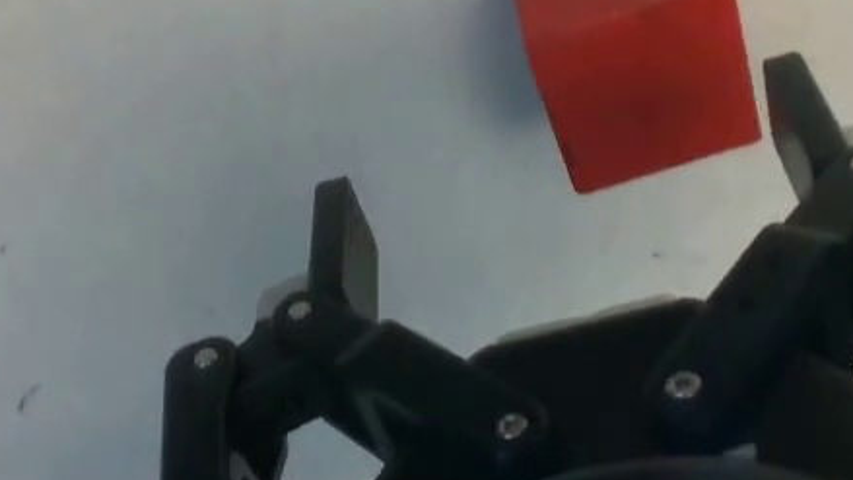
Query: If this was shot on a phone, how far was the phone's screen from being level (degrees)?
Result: Approx. 40°.
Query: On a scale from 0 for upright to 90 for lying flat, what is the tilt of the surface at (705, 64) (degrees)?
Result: Approx. 88°.
